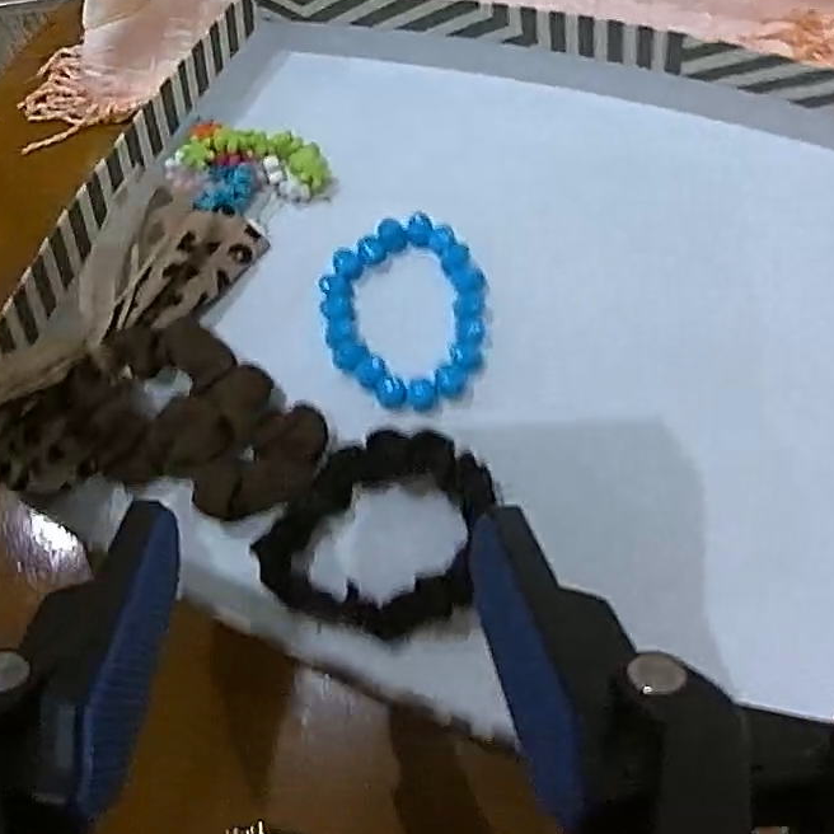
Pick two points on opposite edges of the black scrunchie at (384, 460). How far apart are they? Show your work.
True span ≈ 6.0 cm
Edge pixels: (322, 621), (464, 453)
Apparent span = √((464 − 322)² + (621 − 453)²) = 220 px
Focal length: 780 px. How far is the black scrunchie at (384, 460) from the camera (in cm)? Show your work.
Depth = focal length × true span ÷ apparent span = 780 × 6.0 ÷ 220 = 21.3 cm
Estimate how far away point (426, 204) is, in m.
0.273
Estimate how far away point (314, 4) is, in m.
0.308
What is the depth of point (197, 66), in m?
0.303
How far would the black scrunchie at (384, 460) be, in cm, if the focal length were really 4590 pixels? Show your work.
Depth = focal length × true span ÷ apparent span = 4590 × 6.0 ÷ 220 = 125.2 cm
